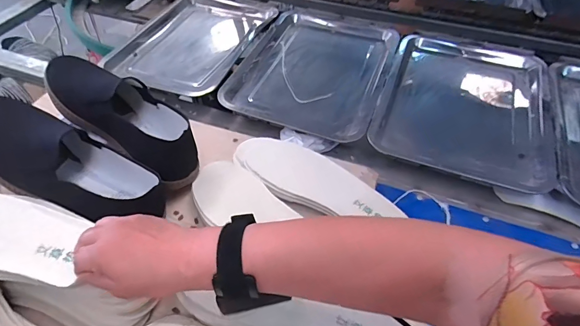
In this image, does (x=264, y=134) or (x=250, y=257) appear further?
(x=264, y=134)

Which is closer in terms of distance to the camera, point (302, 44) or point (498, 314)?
point (498, 314)

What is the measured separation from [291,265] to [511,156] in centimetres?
46.9

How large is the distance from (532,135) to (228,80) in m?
0.529

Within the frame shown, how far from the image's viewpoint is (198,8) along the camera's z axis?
911 millimetres

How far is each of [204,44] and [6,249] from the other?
22.12 inches

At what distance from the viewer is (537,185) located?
1.798 feet

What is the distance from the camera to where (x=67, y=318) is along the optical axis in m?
0.394

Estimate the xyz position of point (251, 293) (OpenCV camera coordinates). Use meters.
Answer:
(-0.031, 0.105, 0.306)

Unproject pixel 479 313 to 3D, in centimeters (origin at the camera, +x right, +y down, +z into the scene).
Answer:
(11.3, 9.0, 23.0)

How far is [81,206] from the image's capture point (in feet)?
1.366

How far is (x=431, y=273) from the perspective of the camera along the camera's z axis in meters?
0.252

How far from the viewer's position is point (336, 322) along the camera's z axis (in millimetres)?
374

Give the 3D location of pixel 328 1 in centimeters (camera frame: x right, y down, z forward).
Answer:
(10.1, -42.3, 97.5)

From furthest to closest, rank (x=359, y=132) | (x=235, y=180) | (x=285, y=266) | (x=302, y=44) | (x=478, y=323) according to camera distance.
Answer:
(x=302, y=44)
(x=359, y=132)
(x=235, y=180)
(x=285, y=266)
(x=478, y=323)

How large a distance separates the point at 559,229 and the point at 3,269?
69.0 centimetres

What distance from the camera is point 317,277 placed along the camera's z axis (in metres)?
0.284

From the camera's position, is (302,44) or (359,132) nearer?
(359,132)

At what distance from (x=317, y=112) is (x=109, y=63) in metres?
0.428

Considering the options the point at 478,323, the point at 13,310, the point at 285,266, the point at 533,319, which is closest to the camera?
the point at 533,319

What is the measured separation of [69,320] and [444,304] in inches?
14.55

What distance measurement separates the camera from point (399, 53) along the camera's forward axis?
77.4 cm

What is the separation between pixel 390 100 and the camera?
678 mm
